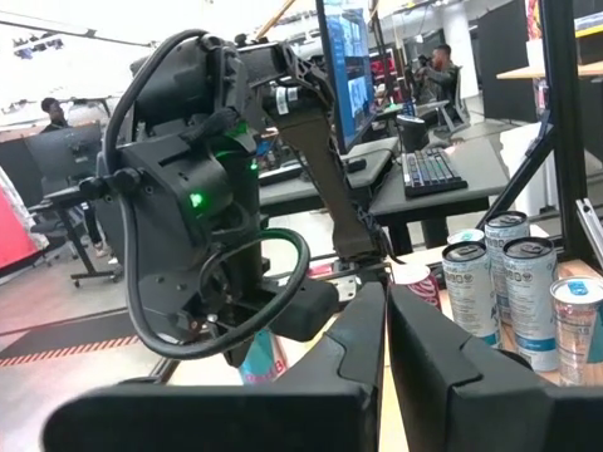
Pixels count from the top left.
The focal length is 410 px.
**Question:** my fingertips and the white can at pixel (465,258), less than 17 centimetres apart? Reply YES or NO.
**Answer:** NO.

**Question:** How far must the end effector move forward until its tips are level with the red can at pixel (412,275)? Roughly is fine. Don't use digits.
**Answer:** Thirty-nine centimetres.

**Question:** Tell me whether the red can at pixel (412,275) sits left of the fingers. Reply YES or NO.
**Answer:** NO.

